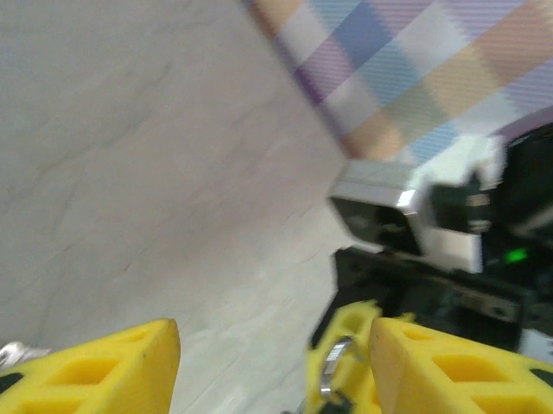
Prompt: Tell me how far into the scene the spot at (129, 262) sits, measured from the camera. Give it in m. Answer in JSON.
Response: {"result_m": 0.339}

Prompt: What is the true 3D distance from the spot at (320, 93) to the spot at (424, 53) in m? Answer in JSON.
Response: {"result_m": 0.213}

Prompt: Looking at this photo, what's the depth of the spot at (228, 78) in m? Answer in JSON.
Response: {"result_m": 0.544}

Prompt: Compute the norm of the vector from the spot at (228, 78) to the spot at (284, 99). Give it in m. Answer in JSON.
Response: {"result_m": 0.116}

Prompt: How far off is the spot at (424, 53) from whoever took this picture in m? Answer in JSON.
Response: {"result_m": 0.577}

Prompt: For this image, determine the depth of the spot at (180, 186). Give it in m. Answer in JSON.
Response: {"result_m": 0.409}

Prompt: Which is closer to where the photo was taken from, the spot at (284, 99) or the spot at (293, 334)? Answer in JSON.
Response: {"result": "spot at (293, 334)"}

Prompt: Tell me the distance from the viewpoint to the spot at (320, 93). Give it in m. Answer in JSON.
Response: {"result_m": 0.719}

